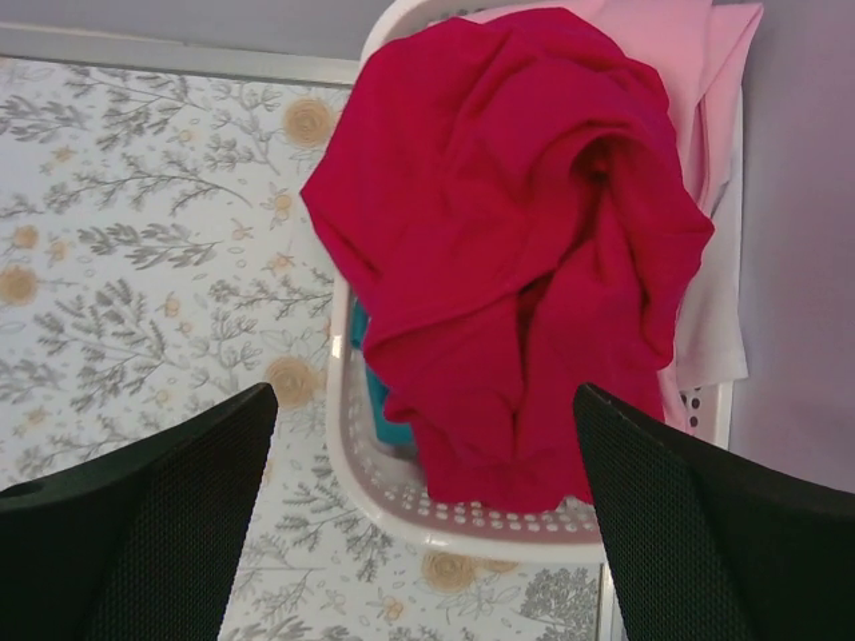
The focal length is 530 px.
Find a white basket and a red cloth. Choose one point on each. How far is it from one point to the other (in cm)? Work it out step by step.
White basket: at (381, 477), depth: about 33.0 cm
Red cloth: at (512, 226), depth: about 26.5 cm
Difference in the image plane: about 16.2 cm
Depth difference = 33.0 - 26.5 = 6.5 cm
Total distance = sqrt(difference in the image plane^2 + depth difference^2) = sqrt(16.2^2 + 6.5^2) = 17.5 cm
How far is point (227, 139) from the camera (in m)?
0.409
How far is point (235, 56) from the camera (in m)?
0.415
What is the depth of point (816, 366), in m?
0.253
